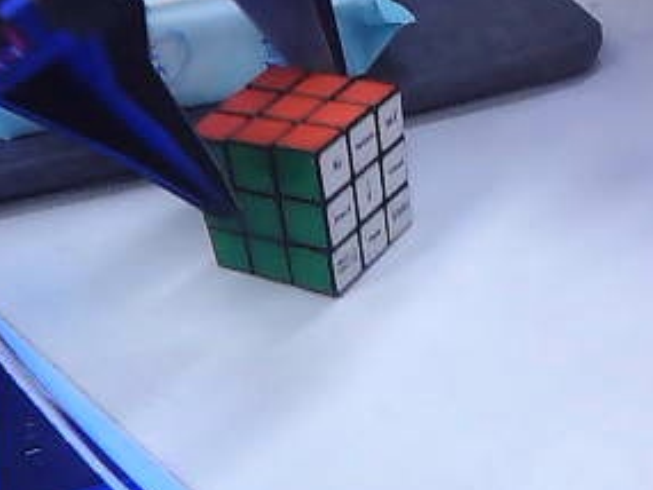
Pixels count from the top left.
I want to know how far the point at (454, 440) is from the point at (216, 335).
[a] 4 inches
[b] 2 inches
a
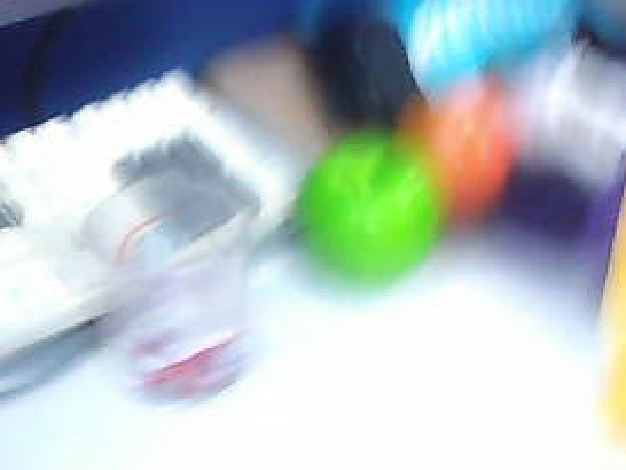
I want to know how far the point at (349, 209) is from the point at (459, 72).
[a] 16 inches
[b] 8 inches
b
